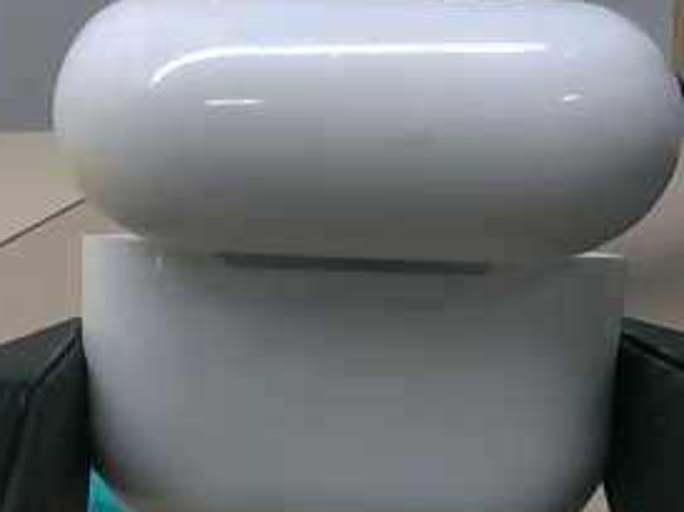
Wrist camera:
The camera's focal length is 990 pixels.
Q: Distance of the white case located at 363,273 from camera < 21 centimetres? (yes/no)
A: yes
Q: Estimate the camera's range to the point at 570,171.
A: 7.5 centimetres
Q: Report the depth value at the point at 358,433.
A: 8.8 centimetres
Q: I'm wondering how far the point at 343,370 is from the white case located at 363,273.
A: 0.9 centimetres
